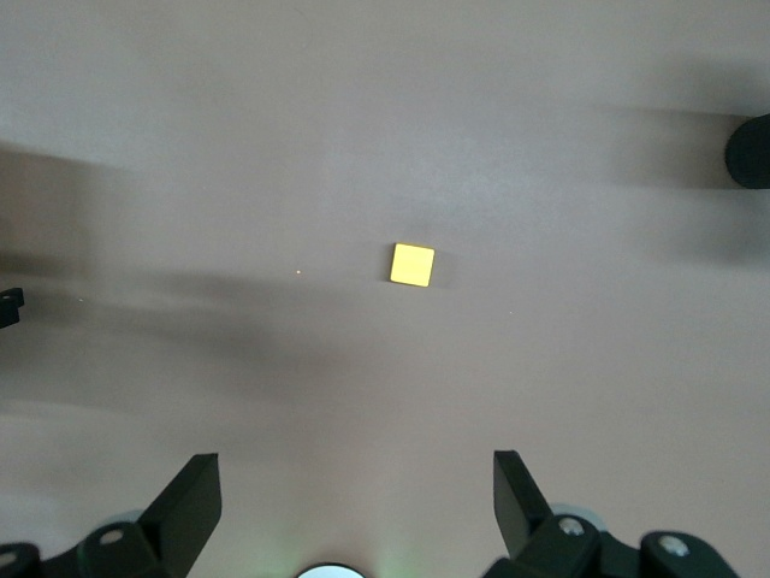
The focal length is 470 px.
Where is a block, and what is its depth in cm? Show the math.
Position in the image: (413, 265)
Edges: (391, 261), (432, 268)
Size in the image = sqrt((432 - 391)**2 + (268 - 261)**2) = 42 px
True size ~ 5.4 cm
Depth = focal length * true size / size in the image = 470 * 5.4 / 42 = 60.4 cm
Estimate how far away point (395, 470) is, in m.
0.694
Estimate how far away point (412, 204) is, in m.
0.638
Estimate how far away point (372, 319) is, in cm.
66.2
